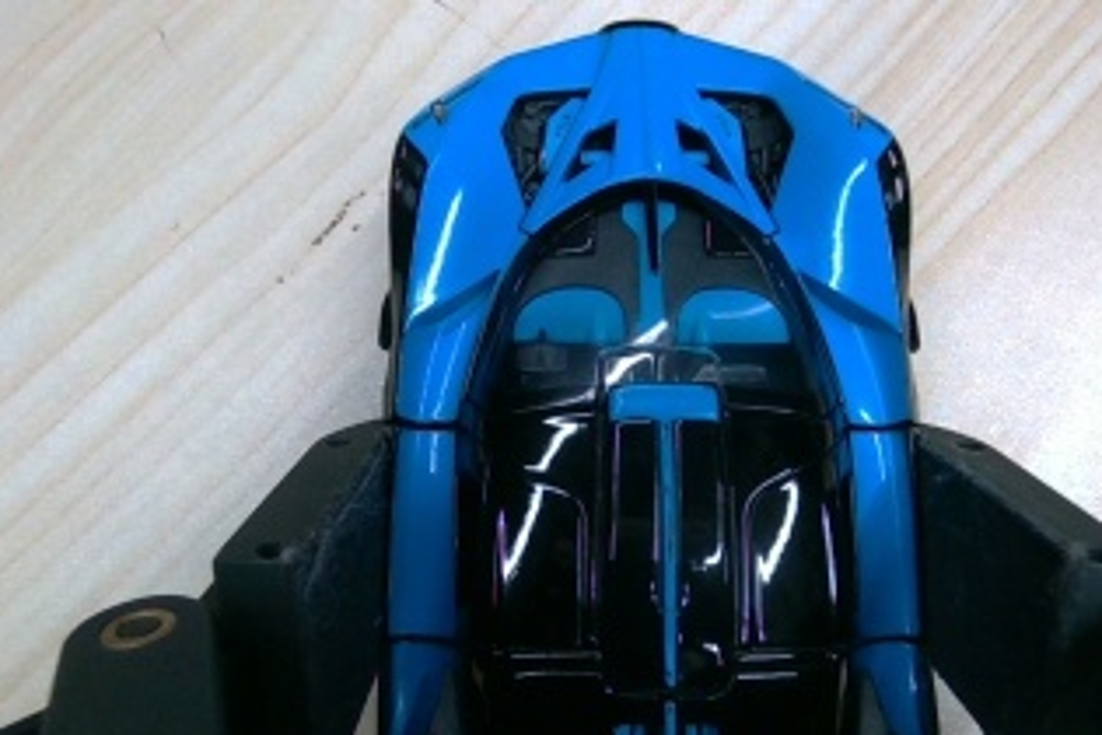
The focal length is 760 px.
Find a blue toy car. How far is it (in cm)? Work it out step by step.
Position in the image: (652, 334)
Edge pixels: (393, 430), (907, 430)
Apparent size = 907 - 393 = 514 px
Physical size ≈ 5.6 cm
Distance = focal length · physical size / apparent size = 760 · 5.6 / 514 = 8.3 cm
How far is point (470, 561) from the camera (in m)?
0.080
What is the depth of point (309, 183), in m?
0.132
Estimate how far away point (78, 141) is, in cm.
13.8
